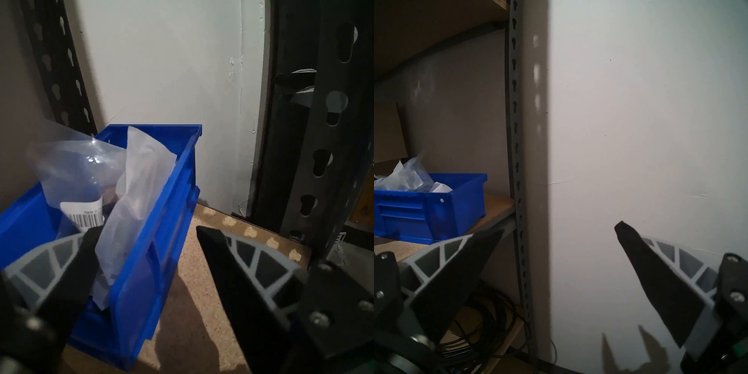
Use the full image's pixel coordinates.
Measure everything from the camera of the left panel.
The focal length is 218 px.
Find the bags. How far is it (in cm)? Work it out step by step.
Position in the image: (134, 187)
Opposite edges: (109, 306), (154, 138)
Span in the image = sqrt((154 - 109)^2 + (306 - 138)^2) = 174 px
Actual span: about 9.4 cm
Depth = focal length * actual span / span in the image = 218 * 9.4 / 174 = 11.8 cm
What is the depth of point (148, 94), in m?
0.43
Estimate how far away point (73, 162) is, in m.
0.13
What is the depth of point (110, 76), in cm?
35.4
